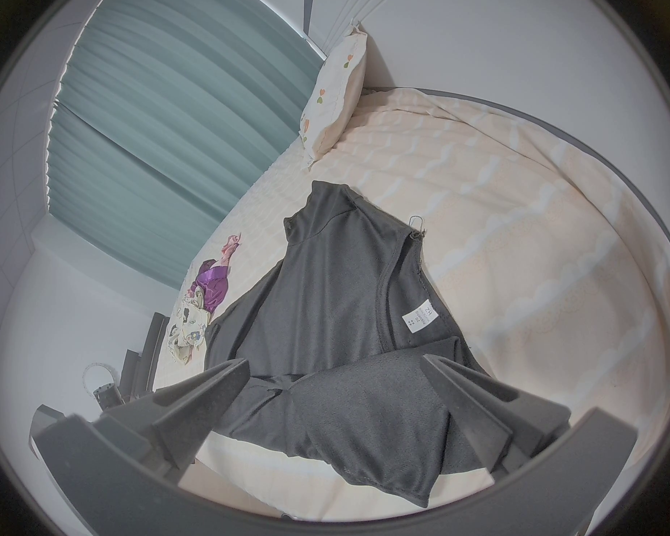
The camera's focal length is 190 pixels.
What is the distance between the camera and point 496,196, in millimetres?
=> Around 154 millimetres.
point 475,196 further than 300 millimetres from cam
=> No.
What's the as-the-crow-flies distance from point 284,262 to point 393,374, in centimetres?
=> Around 26.9 centimetres.
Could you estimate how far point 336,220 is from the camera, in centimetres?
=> Around 29.5 centimetres.
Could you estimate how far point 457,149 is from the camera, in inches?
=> Around 8.4 inches.
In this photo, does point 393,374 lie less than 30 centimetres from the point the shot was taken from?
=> Yes.
